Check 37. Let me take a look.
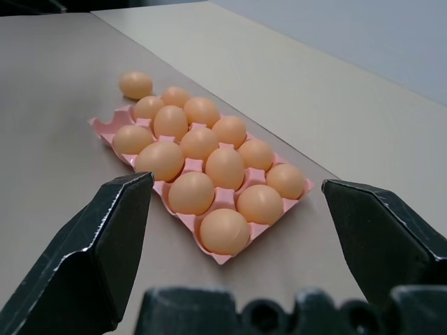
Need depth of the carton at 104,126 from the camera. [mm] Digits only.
330
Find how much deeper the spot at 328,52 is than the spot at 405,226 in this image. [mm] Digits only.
598
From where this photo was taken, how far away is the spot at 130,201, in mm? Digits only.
77
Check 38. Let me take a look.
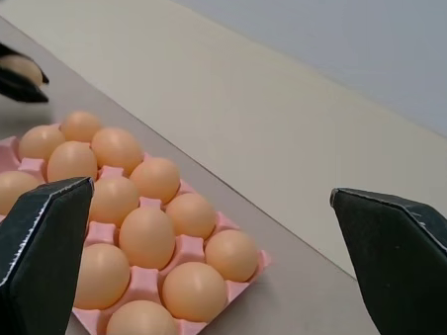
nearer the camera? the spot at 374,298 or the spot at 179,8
spot at 374,298
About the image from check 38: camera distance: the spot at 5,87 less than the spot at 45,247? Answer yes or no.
no
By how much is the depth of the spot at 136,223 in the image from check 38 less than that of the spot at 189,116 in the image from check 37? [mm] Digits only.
72
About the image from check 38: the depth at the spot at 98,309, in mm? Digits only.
225
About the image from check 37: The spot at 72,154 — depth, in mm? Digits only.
314
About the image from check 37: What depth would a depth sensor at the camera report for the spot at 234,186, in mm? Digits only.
269
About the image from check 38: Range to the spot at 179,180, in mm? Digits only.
324
